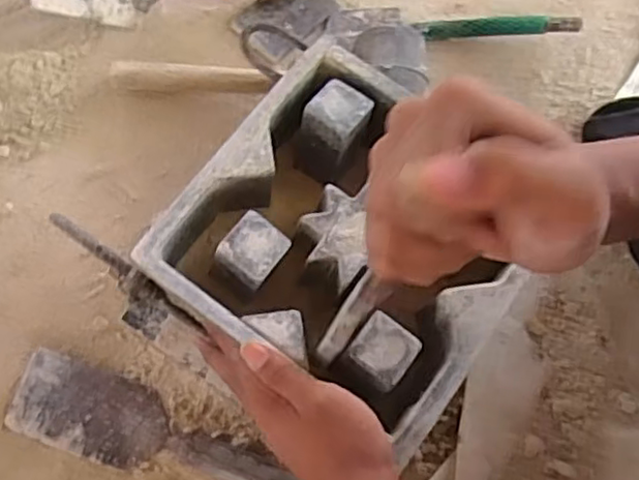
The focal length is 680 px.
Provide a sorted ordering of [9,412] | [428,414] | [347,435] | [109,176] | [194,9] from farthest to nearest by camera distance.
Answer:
[194,9] → [109,176] → [9,412] → [428,414] → [347,435]

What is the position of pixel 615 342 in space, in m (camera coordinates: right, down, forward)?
(0.252, 0.088, 0.618)

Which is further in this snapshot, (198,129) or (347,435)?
(198,129)

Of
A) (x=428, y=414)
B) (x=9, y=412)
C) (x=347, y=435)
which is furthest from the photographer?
(x=9, y=412)

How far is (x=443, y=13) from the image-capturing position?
70.9 cm

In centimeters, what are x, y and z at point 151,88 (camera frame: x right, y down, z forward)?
(-15.9, -14.3, 63.2)

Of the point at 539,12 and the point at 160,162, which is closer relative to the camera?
the point at 160,162

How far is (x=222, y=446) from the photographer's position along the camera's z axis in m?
0.529

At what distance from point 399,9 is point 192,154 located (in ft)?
0.838

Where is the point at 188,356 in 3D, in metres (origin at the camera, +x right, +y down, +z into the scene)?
(-0.108, 0.096, 0.557)

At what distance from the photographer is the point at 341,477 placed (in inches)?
15.84

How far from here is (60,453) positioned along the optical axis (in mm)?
538

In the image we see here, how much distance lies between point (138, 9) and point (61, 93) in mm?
117

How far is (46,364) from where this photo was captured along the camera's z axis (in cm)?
54.7

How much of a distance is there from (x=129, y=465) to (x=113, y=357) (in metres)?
0.088

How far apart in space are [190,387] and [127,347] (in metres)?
0.064

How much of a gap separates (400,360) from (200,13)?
417 mm

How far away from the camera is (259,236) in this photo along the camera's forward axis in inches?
18.58

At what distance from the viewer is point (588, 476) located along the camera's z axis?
22.75 inches

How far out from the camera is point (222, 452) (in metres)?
0.525

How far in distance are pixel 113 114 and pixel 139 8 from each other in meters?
0.121

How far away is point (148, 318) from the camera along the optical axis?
558 millimetres
